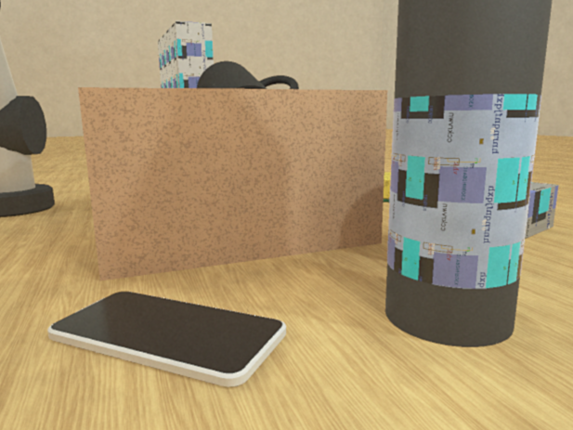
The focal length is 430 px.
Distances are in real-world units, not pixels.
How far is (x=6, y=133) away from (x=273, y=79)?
1.384 feet

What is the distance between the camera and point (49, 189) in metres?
0.70

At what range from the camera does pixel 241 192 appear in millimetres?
425

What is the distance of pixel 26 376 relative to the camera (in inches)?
9.78

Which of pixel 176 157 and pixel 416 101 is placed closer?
pixel 416 101

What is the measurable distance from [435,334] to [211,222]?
231 mm

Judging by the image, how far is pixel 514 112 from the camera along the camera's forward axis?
0.800ft

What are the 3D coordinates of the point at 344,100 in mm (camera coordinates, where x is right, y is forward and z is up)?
(59, 444, 118)

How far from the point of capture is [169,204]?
401mm

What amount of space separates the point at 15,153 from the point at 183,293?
0.48 m

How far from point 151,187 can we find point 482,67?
0.930 feet

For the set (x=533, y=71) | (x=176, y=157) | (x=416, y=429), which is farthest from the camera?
(x=176, y=157)

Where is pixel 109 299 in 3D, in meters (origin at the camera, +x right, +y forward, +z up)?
(-0.137, 0.333, -0.065)

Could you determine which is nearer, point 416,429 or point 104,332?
point 416,429

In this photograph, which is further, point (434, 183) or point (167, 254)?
point (167, 254)

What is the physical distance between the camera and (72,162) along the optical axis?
1470 millimetres

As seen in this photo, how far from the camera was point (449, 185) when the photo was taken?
0.839ft

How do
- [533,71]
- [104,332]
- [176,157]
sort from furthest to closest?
[176,157]
[104,332]
[533,71]

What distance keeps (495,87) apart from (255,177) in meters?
0.24

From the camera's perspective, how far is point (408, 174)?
0.27m

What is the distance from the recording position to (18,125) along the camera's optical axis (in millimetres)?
635

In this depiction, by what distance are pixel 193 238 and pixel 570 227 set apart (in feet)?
1.57

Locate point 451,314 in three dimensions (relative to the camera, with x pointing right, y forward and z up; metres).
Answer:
(0.104, 0.272, -0.062)
